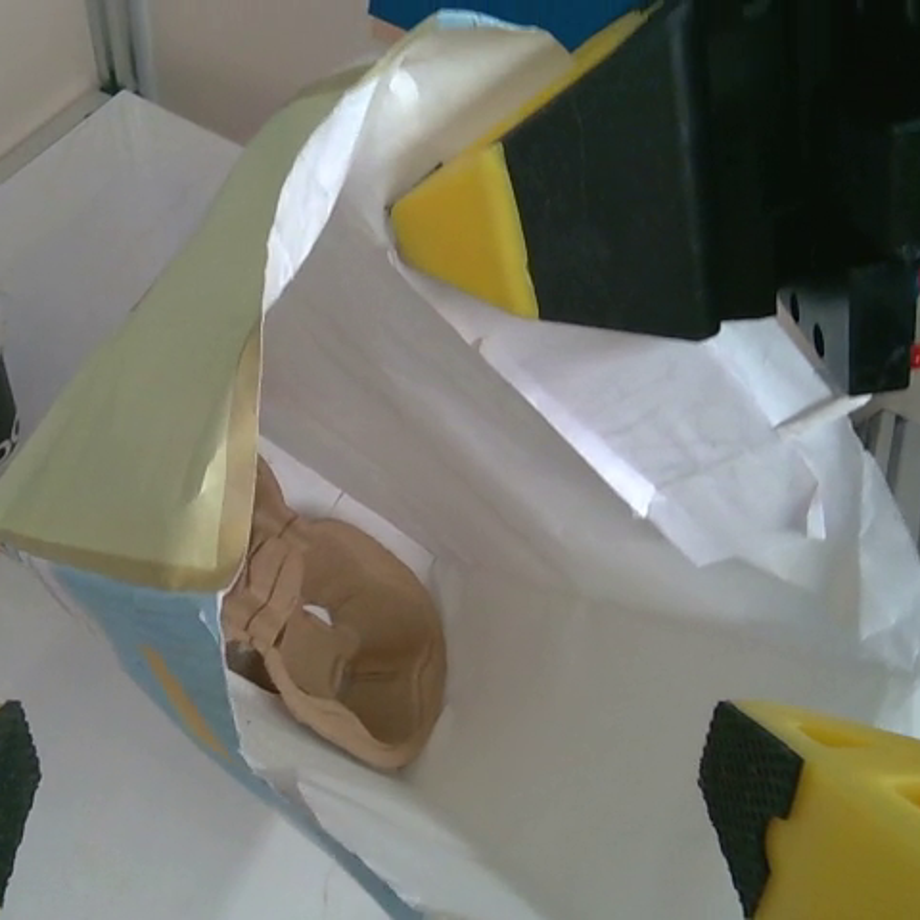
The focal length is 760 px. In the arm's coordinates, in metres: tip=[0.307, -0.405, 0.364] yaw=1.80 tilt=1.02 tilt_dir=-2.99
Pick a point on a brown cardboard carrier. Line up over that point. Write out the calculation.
Brown cardboard carrier: pixel (332, 631)
Where the gripper would land: (279, 886)
Gap right in the picture ≈ 0.023 m
Gap up in the picture ≈ 0.126 m
Picture right, in the arm's axes = (cos(yaw), sin(yaw)) = (cos(1.80), sin(1.80)) = (-0.227, 0.974)
Picture up, in the arm's axes = (-sin(yaw), cos(yaw)) = (-0.974, -0.227)
Move = gap right × picture right + gap up × picture up = 0.023 × (-0.227, 0.974) + 0.126 × (-0.974, -0.227) = (-0.128, -0.006) m
New position = tip + move = (0.307, -0.405) + (-0.128, -0.006) = (0.179, -0.411) m
Distance to move = √((-0.128)² + (-0.006)²) = 0.128 m
Lined up already (within 0.02 m)? 0.128 ≥ 0.02, so no
